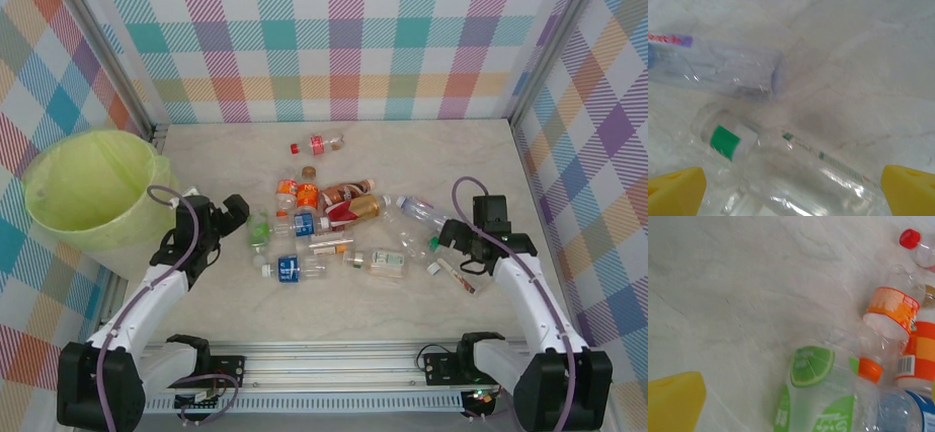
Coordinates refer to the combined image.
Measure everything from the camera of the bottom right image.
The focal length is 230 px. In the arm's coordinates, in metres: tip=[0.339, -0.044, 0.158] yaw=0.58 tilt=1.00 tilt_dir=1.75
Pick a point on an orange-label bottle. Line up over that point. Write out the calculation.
Orange-label bottle: pixel (893, 309)
Where the gripper would land: (737, 394)
Error right in the picture ~ 0.153 m
Error up in the picture ~ 0.092 m
Picture right, in the arm's axes = (cos(yaw), sin(yaw)) = (cos(0.58), sin(0.58)) = (0.836, 0.548)
Picture up, in the arm's axes = (-sin(yaw), cos(yaw)) = (-0.548, 0.836)
Move = error right * picture right + error up * picture up = 0.153 * (0.836, 0.548) + 0.092 * (-0.548, 0.836) = (0.077, 0.161) m
Goal = tip + move = (0.339, -0.044) + (0.077, 0.161) = (0.416, 0.117) m
Distance to move = sqrt(0.077**2 + 0.161**2) = 0.178 m
Already lined up (within 0.02 m)? 0.178 >= 0.02, so no
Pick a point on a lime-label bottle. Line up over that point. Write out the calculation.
Lime-label bottle: pixel (814, 395)
Where the gripper would land: (737, 394)
Error right in the picture ~ 0.047 m
Error up in the picture ~ -0.001 m
Picture right, in the arm's axes = (cos(yaw), sin(yaw)) = (cos(0.58), sin(0.58)) = (0.836, 0.548)
Picture up, in the arm's axes = (-sin(yaw), cos(yaw)) = (-0.548, 0.836)
Move = error right * picture right + error up * picture up = 0.047 * (0.836, 0.548) + (-0.001) * (-0.548, 0.836) = (0.040, 0.025) m
Goal = tip + move = (0.339, -0.044) + (0.040, 0.025) = (0.379, -0.019) m
Distance to move = sqrt(0.040**2 + 0.025**2) = 0.047 m
Already lined up (within 0.02 m)? 0.047 >= 0.02, so no
